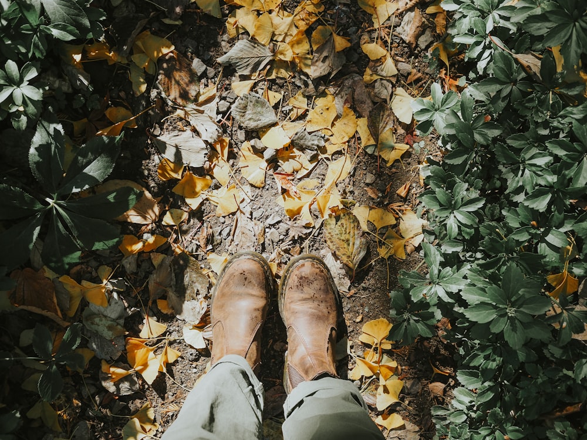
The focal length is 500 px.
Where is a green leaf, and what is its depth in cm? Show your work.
Location: (48, 152)
Endpoints: (47, 190), (49, 111)
Size in the image = √((49 - 47)² + (190 - 111)²) = 79 px
Physical size ≈ 11.8 cm
Depth = focal length × physical size / size in the image = 500 × 11.8 / 79 = 74.7 cm
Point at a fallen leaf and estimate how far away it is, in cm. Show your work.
Location: (346, 239)
Endpoints: (336, 217), (356, 267)
Size in the image = √((356 - 336)² + (267 - 217)²) = 54 px
Physical size ≈ 9.9 cm
Depth = focal length × physical size / size in the image = 500 × 9.9 / 54 = 91.7 cm
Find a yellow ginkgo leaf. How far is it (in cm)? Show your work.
Location: (252, 165)
Endpoints: (243, 142), (260, 187)
Size in the image = √((260 - 243)² + (187 - 142)²) = 48 px
Physical size ≈ 8.9 cm
Depth = focal length × physical size / size in the image = 500 × 8.9 / 48 = 92.7 cm
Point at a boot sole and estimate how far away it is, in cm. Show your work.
Location: (282, 300)
Endpoints: (289, 393), (311, 254)
Size in the image = √((311 - 289)² + (393 - 254)²) = 141 px
Physical size ≈ 26.1 cm
Depth = focal length × physical size / size in the image = 500 × 26.1 / 141 = 92.6 cm
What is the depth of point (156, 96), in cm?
91.8
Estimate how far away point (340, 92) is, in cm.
91.9
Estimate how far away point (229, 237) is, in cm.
94.2
